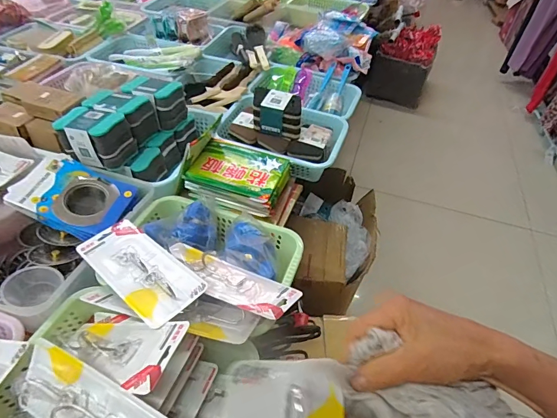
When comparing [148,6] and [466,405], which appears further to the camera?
[148,6]

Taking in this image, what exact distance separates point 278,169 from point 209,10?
1272 millimetres

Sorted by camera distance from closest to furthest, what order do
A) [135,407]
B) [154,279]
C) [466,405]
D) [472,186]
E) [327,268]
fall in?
[466,405] → [135,407] → [154,279] → [327,268] → [472,186]

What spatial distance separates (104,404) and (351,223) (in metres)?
0.754

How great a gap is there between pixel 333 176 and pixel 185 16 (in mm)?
766

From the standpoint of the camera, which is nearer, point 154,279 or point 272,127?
point 154,279

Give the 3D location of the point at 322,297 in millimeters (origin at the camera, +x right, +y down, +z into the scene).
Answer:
(107, 212, 889)

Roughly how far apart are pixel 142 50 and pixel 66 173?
28.85 inches

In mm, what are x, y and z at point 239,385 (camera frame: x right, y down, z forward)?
(-27, 126, 268)

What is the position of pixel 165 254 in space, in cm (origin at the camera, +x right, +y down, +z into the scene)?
(-17.3, 6.9, 58.4)

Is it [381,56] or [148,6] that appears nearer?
[148,6]

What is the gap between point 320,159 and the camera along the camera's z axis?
90.6 centimetres

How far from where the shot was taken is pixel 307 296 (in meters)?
0.890

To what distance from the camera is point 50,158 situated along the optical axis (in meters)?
0.772

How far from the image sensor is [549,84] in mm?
2238

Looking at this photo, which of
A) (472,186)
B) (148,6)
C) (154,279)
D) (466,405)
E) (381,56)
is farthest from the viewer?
(381,56)

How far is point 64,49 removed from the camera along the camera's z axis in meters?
1.201

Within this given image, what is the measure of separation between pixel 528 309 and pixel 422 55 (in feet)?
5.283

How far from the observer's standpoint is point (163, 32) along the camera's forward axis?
134.5 centimetres

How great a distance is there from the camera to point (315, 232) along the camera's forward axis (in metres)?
0.963

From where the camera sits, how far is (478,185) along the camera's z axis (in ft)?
6.007

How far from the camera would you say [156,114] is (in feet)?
2.811

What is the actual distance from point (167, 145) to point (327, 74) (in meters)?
0.599
